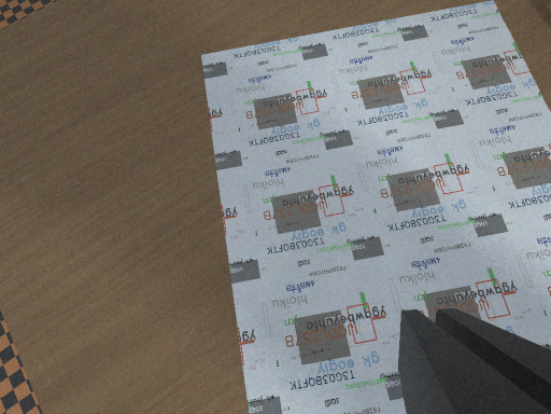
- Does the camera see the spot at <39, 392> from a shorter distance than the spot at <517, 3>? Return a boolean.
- True
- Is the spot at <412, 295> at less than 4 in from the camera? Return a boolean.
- False
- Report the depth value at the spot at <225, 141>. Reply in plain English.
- As far as I can tell, the spot at <225, 141> is 8.9 in from the camera.
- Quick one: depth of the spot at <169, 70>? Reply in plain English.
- In camera coordinates, the spot at <169, 70> has a depth of 9.7 in.
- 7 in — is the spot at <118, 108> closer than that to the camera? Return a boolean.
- False
